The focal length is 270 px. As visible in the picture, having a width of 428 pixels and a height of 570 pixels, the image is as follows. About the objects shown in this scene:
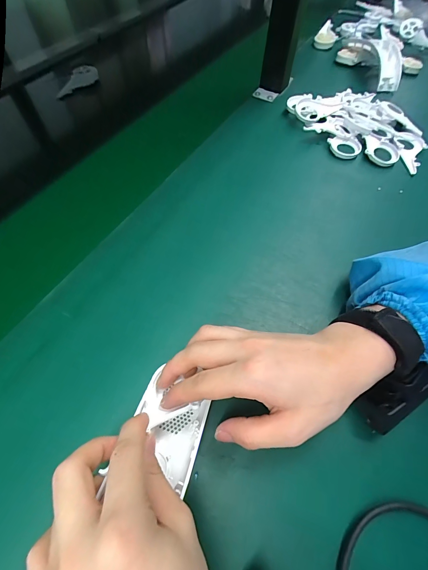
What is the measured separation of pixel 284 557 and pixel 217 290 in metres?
0.220

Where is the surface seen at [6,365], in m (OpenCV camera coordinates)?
(-0.189, 0.073, 0.248)

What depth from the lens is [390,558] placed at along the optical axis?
0.628 feet

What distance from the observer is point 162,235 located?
13.04 inches

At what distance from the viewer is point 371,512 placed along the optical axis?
201mm

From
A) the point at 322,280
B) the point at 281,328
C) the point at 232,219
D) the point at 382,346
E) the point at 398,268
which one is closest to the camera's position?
the point at 382,346

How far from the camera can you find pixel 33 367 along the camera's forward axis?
25.2cm

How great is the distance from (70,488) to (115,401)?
11.0 centimetres

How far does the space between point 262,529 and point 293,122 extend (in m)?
0.516

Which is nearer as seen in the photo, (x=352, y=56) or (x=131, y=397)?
(x=131, y=397)

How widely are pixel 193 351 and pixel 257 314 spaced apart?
0.102 m

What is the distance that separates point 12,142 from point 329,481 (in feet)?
4.790

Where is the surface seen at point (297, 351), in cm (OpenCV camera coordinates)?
(6.0, 4.8, 19.7)

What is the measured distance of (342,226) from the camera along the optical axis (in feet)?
1.144

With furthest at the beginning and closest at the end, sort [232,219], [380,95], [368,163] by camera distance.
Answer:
1. [380,95]
2. [368,163]
3. [232,219]

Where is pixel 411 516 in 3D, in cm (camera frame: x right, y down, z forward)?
(14.5, 17.0, 20.0)

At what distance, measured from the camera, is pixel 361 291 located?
0.835 feet

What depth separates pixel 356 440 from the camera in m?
0.227

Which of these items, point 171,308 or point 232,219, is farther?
point 232,219

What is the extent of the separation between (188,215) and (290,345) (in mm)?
221

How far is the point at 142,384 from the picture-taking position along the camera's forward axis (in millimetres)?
256

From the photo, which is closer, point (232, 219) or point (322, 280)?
point (322, 280)

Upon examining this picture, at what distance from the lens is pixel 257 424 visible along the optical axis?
0.184 m
